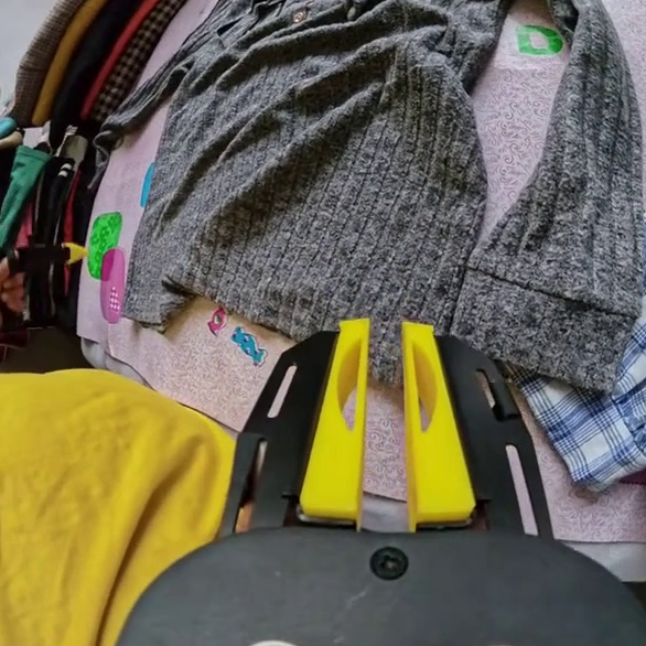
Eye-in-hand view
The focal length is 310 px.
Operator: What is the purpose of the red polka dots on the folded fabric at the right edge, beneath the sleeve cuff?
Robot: The fabric beneath the cuff does not have red polka dots; it has a blue and white plaid pattern.
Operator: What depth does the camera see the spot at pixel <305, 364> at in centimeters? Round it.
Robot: 10 cm
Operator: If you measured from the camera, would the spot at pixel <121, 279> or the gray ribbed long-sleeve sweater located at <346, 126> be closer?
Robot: the gray ribbed long-sleeve sweater located at <346, 126>
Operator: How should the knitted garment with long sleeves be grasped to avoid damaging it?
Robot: Pinch the fabric gently, without snagging the knit.
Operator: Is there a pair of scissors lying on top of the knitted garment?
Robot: No, there is not.
